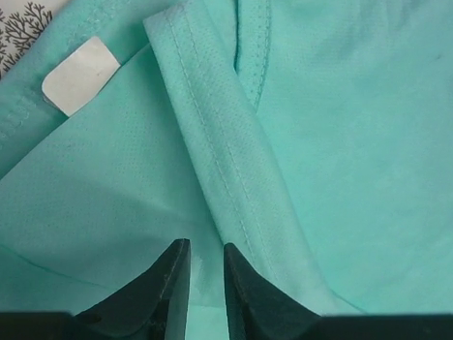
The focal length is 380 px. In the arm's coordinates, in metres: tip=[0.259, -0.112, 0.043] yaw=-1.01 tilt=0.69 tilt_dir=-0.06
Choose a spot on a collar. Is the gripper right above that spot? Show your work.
Collar: pixel (215, 152)
Going straight down, the gripper lands at: (185, 232)
Offset right in the picture ≈ 0.007 m
Offset up in the picture ≈ 0.038 m
Picture right, in the arm's axes = (cos(yaw), sin(yaw)) = (cos(-1.01), sin(-1.01)) = (0.532, -0.847)
Picture up, in the arm's axes = (-sin(yaw), cos(yaw)) = (0.847, 0.532)
Move = offset right · picture right + offset up · picture up = 0.007 · (0.532, -0.847) + 0.038 · (0.847, 0.532) = (0.036, 0.014) m
Target = tip + move = (0.259, -0.112) + (0.036, 0.014) = (0.295, -0.098) m
Length of the move = √(0.036² + 0.014²) = 0.039 m
Lined up (within 0.02 m)? 0.039 ≥ 0.02, so no
